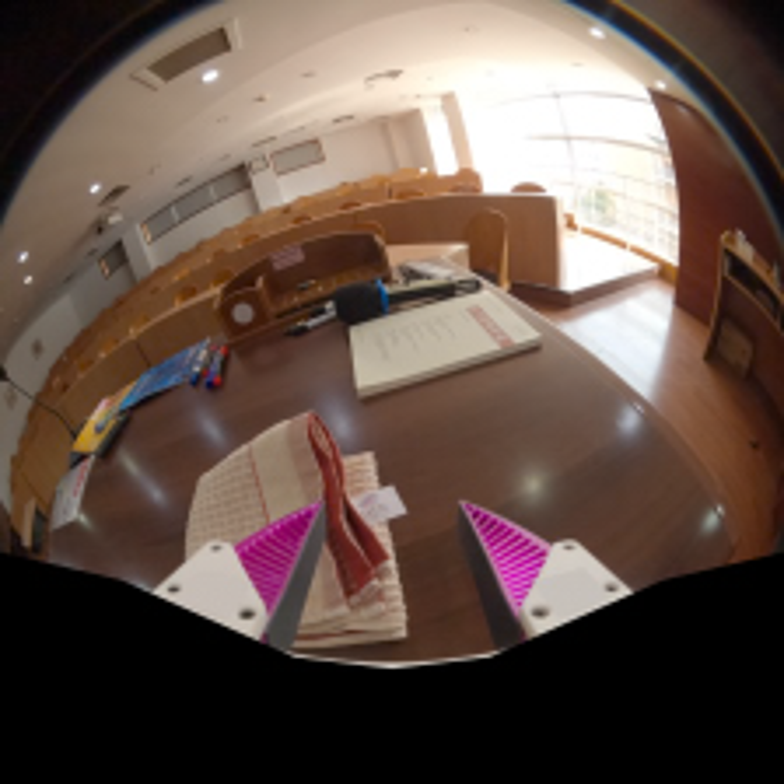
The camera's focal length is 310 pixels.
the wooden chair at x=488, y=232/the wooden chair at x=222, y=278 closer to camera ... the wooden chair at x=488, y=232
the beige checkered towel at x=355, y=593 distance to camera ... 172 mm
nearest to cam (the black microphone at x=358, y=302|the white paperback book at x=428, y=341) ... the white paperback book
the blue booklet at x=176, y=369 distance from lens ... 619 mm
